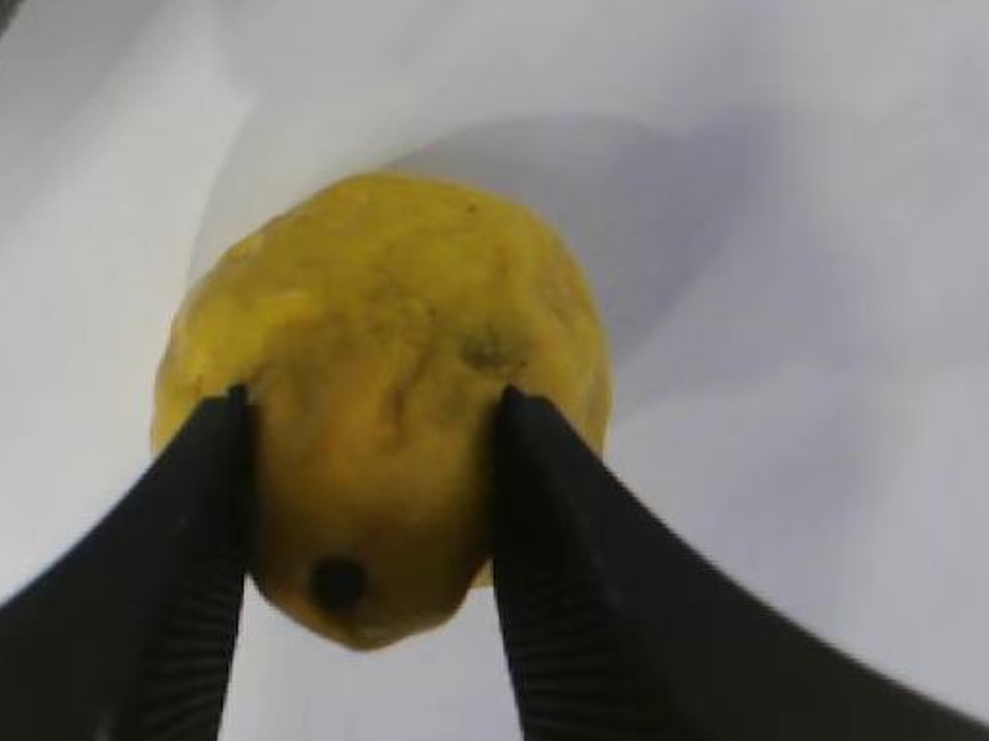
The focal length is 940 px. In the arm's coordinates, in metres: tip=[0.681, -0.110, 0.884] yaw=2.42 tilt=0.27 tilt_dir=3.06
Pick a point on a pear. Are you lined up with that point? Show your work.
Pear: at (385, 384)
Where the gripper would land: (369, 460)
Offset right in the image ≈ 0.001 m
Offset up in the image ≈ 0.012 m
Image right, in the arm's axes = (cos(yaw), sin(yaw)) = (cos(2.42), sin(2.42)) = (-0.751, 0.661)
Image up, in the arm's axes = (-sin(yaw), cos(yaw)) = (-0.661, -0.751)
Move = offset right × image right + offset up × image up = 0.001 × (-0.751, 0.661) + 0.012 × (-0.661, -0.751) = (-0.009, -0.008) m
New position = tip + move = (0.681, -0.110) + (-0.009, -0.008) = (0.672, -0.118) m
Length of the move = √((-0.009)² + (-0.008)²) = 0.012 m
Lined up (within 0.02 m)? 0.012 < 0.02, so yes
